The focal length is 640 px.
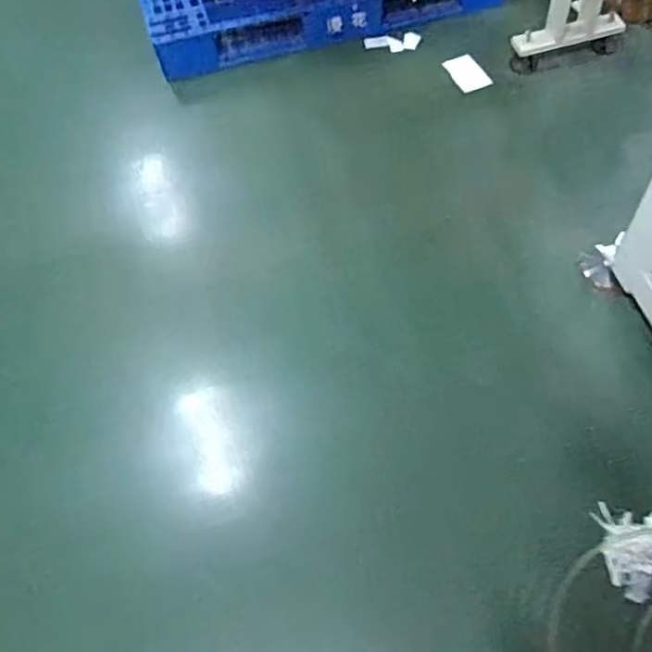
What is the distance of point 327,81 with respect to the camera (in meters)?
2.410

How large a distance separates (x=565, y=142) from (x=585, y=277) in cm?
74.9

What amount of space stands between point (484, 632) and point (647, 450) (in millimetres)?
545

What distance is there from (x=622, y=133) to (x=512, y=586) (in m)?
1.567

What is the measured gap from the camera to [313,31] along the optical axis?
2.224 m

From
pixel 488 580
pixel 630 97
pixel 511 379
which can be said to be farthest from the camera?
pixel 630 97

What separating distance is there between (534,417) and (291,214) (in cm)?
106.1

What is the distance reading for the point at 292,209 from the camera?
2.179 m

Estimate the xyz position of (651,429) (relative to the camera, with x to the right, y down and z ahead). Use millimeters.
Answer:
(747, 237, 1400)

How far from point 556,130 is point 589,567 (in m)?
1.524

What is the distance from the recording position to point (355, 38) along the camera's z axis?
2.244 m

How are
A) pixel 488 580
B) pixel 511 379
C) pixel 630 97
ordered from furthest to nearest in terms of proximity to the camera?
pixel 630 97
pixel 511 379
pixel 488 580

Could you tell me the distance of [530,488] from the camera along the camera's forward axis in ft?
4.862

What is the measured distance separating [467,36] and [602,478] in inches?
67.61

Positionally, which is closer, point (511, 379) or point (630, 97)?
point (511, 379)

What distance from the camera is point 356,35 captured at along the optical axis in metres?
2.235

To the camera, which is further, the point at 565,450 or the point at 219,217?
the point at 219,217

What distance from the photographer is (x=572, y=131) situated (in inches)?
86.24

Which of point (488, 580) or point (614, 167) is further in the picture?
point (614, 167)

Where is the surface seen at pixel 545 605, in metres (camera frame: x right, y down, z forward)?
(0.481, 0.607, 1.362)

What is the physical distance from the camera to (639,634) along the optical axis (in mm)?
1270

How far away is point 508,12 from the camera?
2358 millimetres

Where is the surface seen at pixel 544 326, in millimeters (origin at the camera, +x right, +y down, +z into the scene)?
(579, 1, 1643)
